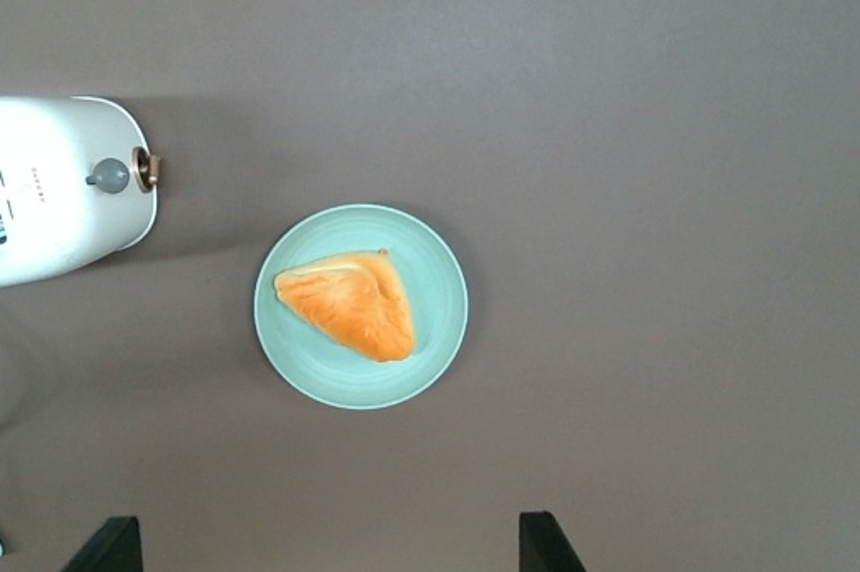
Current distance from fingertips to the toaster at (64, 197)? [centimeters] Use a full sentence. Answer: The toaster is located 36.3 centimeters from the end effector's fingertips.
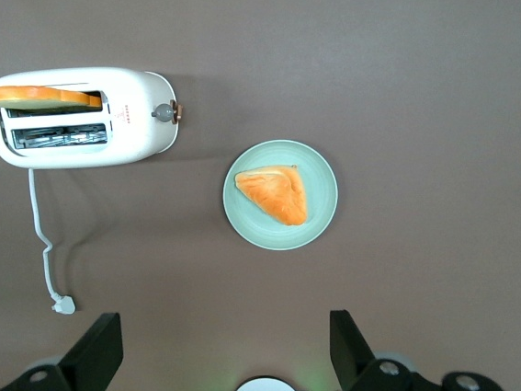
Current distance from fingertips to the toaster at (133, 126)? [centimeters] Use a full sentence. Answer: The toaster is located 35.9 centimeters from the end effector's fingertips.
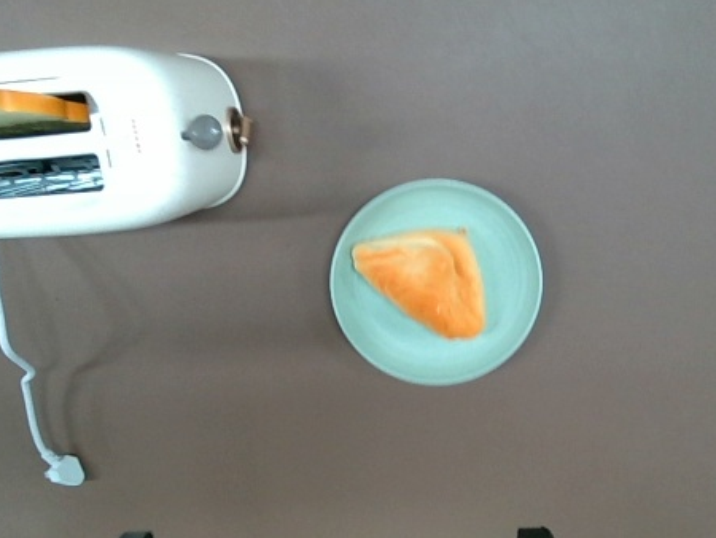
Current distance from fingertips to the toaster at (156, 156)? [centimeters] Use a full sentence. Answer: The toaster is located 34.9 centimeters from the end effector's fingertips.
